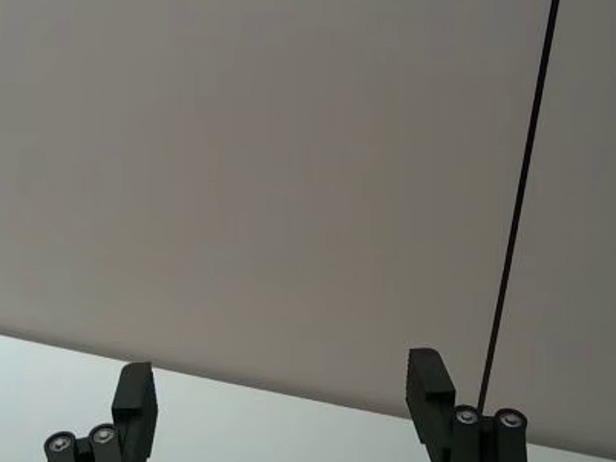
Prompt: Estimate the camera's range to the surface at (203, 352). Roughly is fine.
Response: 521 millimeters

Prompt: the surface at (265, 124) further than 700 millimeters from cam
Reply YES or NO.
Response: NO

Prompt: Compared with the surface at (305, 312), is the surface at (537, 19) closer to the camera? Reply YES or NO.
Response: YES

